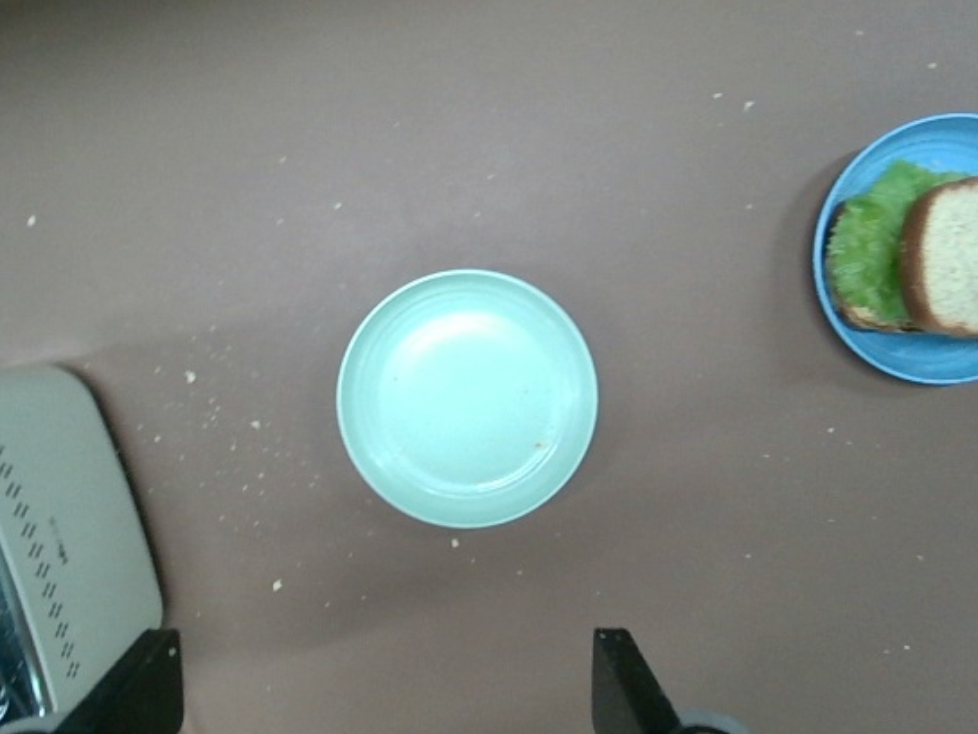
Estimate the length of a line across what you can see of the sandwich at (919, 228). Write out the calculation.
True size: about 11.6 cm
Edge pixels: (911, 330), (924, 170)
Apparent size = sqrt((924 - 911)^2 + (330 - 170)^2) = 161 px
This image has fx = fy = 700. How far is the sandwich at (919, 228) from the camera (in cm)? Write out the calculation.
Depth = focal length * true size / apparent size = 700 * 11.6 / 161 = 50.4 cm
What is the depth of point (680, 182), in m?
0.538
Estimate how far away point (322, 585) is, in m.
0.573
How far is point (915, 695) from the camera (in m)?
0.564
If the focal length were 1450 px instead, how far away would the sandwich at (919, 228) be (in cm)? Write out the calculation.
Depth = focal length * true size / apparent size = 1450 * 11.6 / 161 = 104.5 cm
